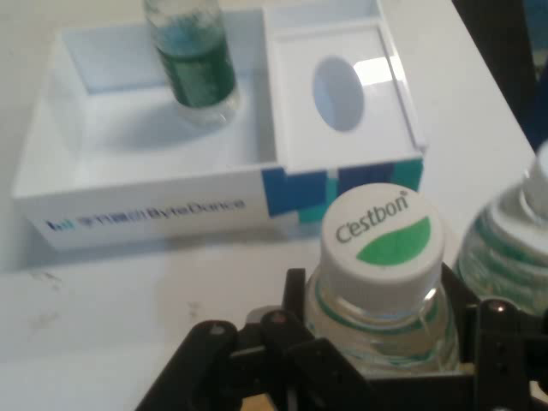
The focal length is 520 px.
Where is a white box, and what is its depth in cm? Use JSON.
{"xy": [115, 170], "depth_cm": 48.1}
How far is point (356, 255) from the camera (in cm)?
14.2
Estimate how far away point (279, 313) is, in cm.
13.7
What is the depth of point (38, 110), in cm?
42.8
